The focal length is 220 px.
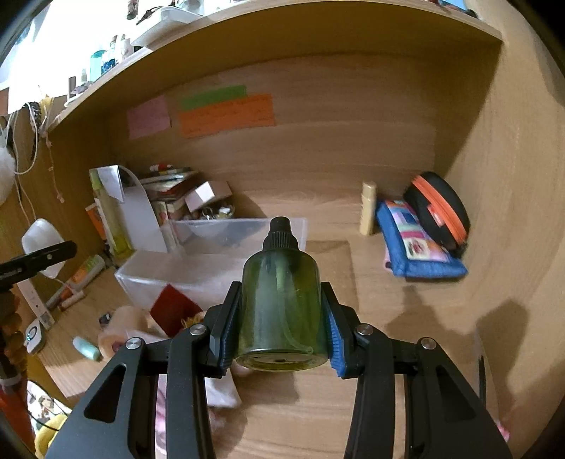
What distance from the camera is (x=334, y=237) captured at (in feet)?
1.339

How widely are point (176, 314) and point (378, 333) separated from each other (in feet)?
0.766

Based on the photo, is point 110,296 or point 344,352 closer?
point 344,352

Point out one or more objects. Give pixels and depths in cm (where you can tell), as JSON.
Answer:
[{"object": "clear plastic bin", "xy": [198, 272]}, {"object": "green translucent spray bottle", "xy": [281, 304], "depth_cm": 8.4}, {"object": "table", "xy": [406, 293], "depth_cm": 26.5}]

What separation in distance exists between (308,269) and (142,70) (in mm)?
399

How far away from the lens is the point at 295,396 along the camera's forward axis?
17.4 cm

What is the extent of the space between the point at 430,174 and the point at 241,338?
358mm

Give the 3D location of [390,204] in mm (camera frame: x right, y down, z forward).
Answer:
(199, -56, 353)

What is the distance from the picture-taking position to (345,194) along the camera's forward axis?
415 millimetres

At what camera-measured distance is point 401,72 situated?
26.1cm

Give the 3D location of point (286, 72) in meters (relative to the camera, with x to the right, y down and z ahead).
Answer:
(0.013, -0.293, 0.312)

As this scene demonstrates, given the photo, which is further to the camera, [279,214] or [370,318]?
[279,214]

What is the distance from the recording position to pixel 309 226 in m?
0.451

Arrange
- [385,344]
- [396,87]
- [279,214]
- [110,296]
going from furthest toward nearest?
[279,214] > [110,296] > [396,87] > [385,344]

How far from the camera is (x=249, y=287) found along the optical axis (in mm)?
95

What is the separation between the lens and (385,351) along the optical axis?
6.1cm

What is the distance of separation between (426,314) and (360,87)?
376mm

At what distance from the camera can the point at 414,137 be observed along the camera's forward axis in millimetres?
320
